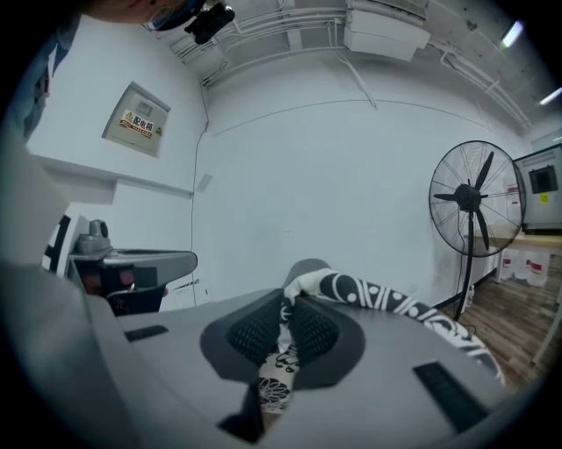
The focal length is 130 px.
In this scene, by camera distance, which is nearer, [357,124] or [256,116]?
[357,124]

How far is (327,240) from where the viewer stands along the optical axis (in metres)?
0.979

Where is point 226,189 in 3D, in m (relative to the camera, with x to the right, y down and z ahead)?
(-0.534, -0.322, 1.163)

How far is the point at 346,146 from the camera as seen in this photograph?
97.8 centimetres

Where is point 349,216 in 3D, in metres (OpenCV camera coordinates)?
(0.508, -0.061, 0.955)

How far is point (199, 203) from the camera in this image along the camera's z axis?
116.0cm

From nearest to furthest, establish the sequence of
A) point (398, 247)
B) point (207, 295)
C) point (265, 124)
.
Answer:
point (398, 247), point (207, 295), point (265, 124)

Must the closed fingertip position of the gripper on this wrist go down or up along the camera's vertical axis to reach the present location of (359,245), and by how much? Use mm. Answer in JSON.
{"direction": "down", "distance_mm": 109}

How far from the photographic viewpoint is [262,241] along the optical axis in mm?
1079

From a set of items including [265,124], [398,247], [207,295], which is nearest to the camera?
[398,247]

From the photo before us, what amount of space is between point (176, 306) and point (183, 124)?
1.630 metres

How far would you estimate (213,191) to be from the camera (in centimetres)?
119.0

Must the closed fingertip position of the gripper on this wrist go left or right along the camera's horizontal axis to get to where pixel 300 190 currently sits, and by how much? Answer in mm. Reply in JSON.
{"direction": "right", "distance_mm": 142}

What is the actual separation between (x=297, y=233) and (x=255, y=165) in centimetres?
71.1

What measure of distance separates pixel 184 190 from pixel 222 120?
0.952 m

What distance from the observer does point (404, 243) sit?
85.1 centimetres

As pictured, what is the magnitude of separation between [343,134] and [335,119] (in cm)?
18.9

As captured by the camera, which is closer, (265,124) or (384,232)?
(384,232)

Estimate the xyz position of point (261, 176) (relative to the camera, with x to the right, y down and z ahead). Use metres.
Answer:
(-0.198, -0.415, 1.108)

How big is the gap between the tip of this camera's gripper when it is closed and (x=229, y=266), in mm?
1177

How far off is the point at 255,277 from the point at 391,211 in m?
1.246

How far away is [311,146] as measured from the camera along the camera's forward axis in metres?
1.038

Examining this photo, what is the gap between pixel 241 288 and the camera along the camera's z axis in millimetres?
1096

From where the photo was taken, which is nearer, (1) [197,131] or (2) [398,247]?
(2) [398,247]

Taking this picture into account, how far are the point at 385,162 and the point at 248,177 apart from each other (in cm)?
121.1

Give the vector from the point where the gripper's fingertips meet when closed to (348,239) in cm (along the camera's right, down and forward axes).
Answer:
(49.8, 6.8, 84.2)

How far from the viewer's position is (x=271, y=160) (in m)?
1.097
